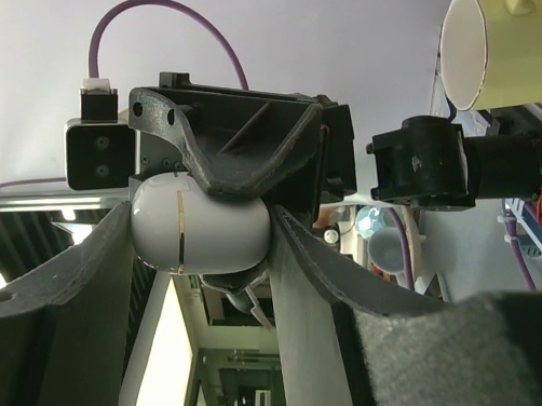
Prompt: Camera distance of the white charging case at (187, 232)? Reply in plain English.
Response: The distance from the camera to the white charging case at (187, 232) is 12.4 centimetres.

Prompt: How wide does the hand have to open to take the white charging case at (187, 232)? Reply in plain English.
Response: To grasp the white charging case at (187, 232), the gripper must open about 2.6 centimetres.

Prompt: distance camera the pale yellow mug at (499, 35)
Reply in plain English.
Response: The pale yellow mug at (499, 35) appears at a camera distance of 25.8 centimetres.

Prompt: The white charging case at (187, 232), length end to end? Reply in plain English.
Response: The longest measurement of the white charging case at (187, 232) is around 4.2 centimetres.

